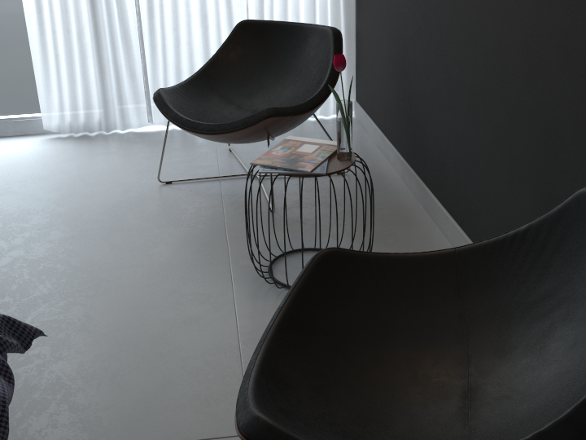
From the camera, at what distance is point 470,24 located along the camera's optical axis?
241 cm

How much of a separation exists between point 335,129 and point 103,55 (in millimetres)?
1384

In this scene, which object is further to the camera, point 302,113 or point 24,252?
point 302,113

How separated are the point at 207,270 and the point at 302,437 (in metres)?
1.49

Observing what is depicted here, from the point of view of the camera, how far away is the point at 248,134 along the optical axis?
9.84 feet

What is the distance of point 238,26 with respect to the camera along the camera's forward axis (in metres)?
3.55

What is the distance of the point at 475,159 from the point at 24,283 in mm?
1666

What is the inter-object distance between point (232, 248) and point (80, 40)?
184 centimetres

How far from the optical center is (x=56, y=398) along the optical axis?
79.4 inches

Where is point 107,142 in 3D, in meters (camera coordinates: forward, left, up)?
(4.03, 1.05, 0.44)

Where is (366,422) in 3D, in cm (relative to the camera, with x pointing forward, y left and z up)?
(147, -15, -40)

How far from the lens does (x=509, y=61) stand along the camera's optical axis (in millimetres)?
2130

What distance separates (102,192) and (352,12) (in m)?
1.79

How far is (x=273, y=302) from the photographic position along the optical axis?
2440 mm

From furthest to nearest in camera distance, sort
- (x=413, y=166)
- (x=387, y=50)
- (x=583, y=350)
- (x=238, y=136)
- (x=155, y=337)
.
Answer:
(x=387, y=50)
(x=413, y=166)
(x=238, y=136)
(x=155, y=337)
(x=583, y=350)

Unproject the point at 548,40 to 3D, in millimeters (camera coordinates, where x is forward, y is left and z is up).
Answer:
(1888, -672, 473)

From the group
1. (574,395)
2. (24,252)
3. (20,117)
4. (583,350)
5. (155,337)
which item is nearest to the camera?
(574,395)

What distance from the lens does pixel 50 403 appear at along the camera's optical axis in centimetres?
199

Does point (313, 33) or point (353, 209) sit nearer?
point (353, 209)

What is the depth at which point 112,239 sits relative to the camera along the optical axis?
2908 mm

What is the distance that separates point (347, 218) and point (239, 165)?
84cm

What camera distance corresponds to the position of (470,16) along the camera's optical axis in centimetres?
240
